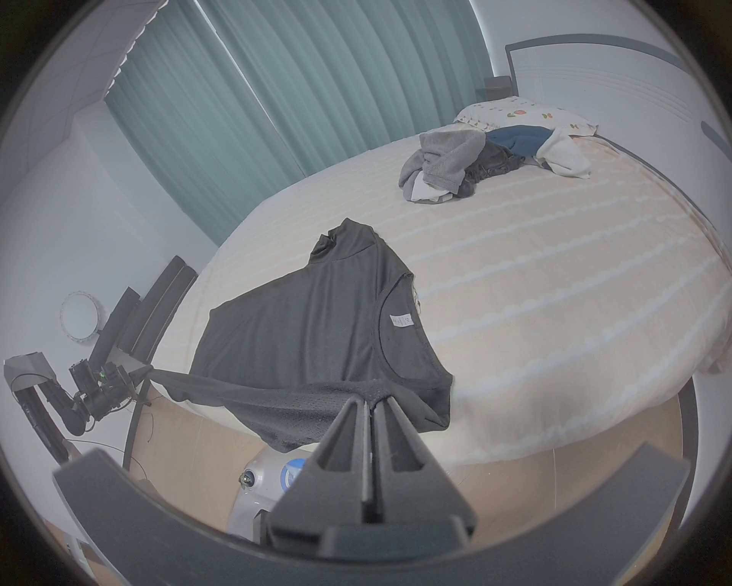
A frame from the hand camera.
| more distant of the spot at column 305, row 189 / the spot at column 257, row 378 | The spot at column 305, row 189 |
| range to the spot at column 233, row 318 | 0.462 meters |
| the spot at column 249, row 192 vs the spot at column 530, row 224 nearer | The spot at column 530, row 224 |
